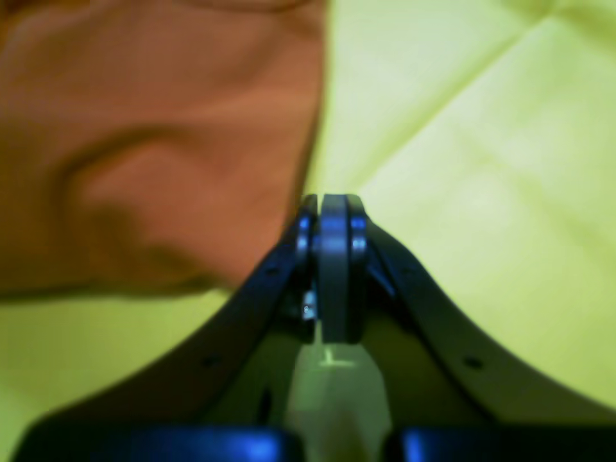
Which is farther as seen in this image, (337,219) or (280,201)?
(280,201)

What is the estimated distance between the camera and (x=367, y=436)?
15.5cm

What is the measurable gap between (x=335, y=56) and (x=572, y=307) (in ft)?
0.606

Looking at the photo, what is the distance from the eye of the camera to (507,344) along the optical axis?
0.160 m

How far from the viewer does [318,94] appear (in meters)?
0.196

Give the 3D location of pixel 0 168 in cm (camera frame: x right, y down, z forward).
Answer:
(-14.8, -3.0, 18.2)

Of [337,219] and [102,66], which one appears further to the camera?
[102,66]

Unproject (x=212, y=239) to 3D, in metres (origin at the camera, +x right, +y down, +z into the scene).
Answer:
(-0.046, 0.004, 0.174)

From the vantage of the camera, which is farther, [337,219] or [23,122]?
[23,122]

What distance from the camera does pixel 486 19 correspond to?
0.678 ft

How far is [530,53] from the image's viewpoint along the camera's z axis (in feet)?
0.655

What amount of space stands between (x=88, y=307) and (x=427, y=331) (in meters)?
0.169

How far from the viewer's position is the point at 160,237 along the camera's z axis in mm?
172

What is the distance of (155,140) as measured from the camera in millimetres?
187

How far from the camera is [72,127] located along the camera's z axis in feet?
0.607

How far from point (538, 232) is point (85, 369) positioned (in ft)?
0.754

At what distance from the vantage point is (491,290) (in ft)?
0.548

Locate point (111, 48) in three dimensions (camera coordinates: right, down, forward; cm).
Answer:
(-10.9, -10.2, 20.5)

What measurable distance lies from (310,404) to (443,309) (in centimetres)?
11.2

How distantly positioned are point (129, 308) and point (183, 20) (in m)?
0.163

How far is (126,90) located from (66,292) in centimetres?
10.8
